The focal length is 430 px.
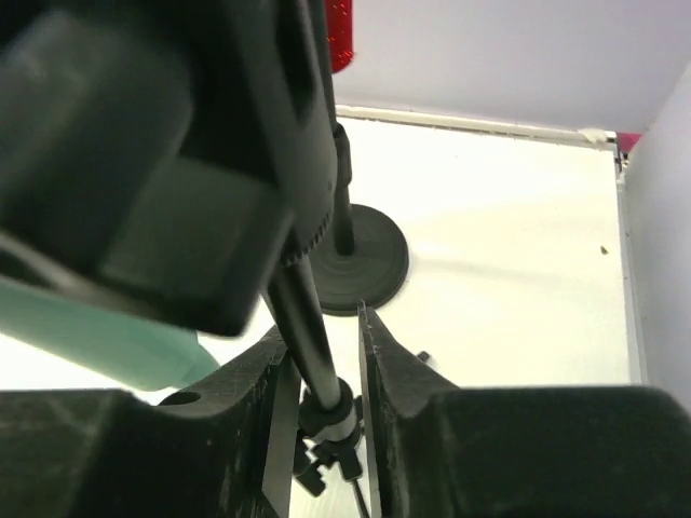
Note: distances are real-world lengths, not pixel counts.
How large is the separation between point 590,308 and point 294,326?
0.326 metres

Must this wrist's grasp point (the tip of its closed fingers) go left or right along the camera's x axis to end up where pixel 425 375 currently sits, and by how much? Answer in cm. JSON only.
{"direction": "right", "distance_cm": 2.2}

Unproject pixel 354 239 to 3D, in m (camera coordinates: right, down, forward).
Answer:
(0.005, -0.020, 0.375)

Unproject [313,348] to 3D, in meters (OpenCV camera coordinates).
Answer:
(-0.009, 0.022, 0.108)

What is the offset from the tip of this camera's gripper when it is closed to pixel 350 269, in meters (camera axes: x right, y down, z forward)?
(0.008, -0.013, 0.212)

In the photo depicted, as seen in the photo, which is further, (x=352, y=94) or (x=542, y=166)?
(x=352, y=94)

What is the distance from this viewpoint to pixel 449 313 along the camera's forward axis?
351 millimetres

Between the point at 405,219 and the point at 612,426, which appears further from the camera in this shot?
the point at 405,219

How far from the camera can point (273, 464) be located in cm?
9.2

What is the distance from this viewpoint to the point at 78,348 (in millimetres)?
120

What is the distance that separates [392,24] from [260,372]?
1.365 ft

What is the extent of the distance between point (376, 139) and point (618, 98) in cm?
24.6

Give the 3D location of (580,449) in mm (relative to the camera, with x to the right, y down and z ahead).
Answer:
(17, 14, 31)

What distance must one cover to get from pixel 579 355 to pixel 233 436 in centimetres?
33.1

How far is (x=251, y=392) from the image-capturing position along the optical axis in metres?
0.077

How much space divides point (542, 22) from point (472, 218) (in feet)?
0.612

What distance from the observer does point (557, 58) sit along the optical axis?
0.403 metres

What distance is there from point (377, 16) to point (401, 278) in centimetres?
25.7

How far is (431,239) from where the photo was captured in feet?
1.279

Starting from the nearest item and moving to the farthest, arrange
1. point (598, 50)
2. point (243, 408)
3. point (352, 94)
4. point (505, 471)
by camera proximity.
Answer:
point (505, 471)
point (243, 408)
point (598, 50)
point (352, 94)

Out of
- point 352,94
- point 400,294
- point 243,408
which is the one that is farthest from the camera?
point 352,94

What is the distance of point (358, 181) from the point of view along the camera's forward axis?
43.2 cm

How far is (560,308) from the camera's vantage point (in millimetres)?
346

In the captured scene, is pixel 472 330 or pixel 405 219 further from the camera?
pixel 405 219

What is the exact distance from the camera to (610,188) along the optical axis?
0.405 meters

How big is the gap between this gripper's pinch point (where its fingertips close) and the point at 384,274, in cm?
21.1

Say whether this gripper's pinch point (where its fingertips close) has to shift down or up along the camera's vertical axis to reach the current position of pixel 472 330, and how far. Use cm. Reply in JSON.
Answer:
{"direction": "down", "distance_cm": 3.6}
